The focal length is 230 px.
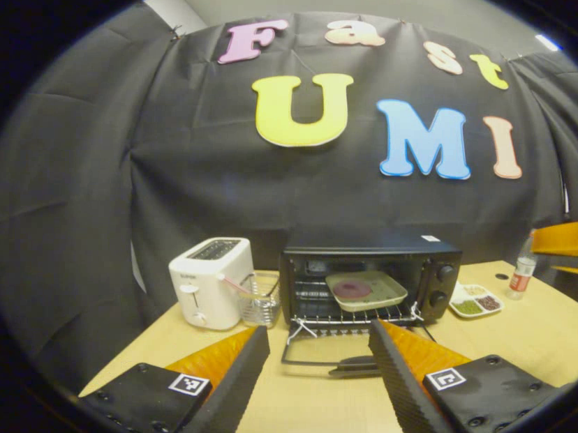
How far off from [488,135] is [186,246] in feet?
4.317

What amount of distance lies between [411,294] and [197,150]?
2.637ft

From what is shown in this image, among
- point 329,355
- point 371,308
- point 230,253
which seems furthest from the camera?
point 230,253

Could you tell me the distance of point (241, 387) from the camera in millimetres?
75

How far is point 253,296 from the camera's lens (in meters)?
0.427

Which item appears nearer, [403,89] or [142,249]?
[403,89]

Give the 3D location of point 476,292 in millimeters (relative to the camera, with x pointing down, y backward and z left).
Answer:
(233, -414, -505)

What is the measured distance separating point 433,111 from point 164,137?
40.18 inches

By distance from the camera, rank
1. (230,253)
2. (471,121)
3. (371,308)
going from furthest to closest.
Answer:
(471,121), (230,253), (371,308)

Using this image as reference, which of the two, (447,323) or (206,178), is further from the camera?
(206,178)

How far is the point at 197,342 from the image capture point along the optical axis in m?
0.370

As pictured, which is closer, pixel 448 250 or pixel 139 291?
pixel 448 250

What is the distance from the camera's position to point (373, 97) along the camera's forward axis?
25.36 inches

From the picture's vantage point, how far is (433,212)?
2.110 feet

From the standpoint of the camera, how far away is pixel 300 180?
2.296 feet

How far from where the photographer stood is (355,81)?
2.122 feet

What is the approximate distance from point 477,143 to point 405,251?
68.6cm

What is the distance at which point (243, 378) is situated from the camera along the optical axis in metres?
0.082

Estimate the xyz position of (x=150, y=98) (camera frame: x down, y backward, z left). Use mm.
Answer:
(-599, -720, 636)

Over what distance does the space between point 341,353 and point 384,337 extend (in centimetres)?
30.5

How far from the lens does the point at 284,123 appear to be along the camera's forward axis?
0.684 meters

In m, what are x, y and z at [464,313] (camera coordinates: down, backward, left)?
(0.254, -0.350, -0.401)

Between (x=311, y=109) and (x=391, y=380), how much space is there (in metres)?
0.802
